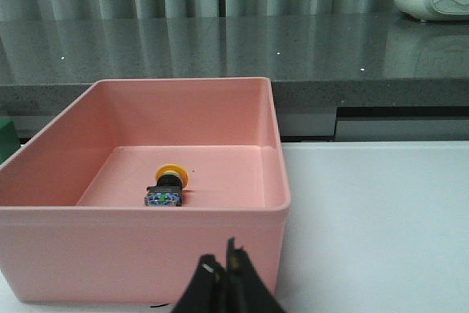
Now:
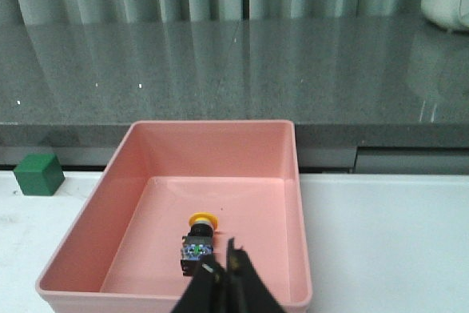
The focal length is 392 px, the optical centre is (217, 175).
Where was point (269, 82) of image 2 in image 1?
[245, 55]
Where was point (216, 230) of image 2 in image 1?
[187, 187]
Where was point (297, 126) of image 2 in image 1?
[274, 83]
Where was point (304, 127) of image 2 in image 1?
[281, 85]
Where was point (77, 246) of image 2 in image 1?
[20, 181]
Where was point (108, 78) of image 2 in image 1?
[75, 53]
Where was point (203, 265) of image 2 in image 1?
on the gripper
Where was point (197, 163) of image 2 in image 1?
[168, 128]
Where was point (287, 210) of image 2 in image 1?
[264, 168]
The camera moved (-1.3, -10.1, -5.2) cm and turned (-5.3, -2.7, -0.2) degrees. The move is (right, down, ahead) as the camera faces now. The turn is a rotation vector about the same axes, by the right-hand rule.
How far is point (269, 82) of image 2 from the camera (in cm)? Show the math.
Same point in image 1: (245, 55)
Lens distortion: small
Corrected for the turn = (245, 55) rotated by (5.3, 2.7, 0.2) degrees = (265, 14)
Parallax in y = 14 - 82 = -68 px
Pixels from centre = 14 - 175 = -161 px
Depth = (focal length × move down - pixels from centre × move ahead) / parallax = (392 × (-10.1) - (-161) × (-5.2)) / (-68) = (-3959.2 - 837.2) / (-68) = -4796.4 / (-68) = 70.5 cm
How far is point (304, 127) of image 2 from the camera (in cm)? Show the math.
Same point in image 1: (281, 85)
Lens distortion: small
Corrected for the turn = (281, 85) rotated by (5.3, 2.7, 0.2) degrees = (302, 45)
Parallax in y = 45 - 127 = -82 px
Pixels from centre = 45 - 175 = -130 px
Depth = (focal length × move down - pixels from centre × move ahead) / parallax = (392 × (-10.1) - (-130) × (-5.2)) / (-82) = (-3959.2 - 676) / (-82) = -4635.2 / (-82) = 56.5 cm
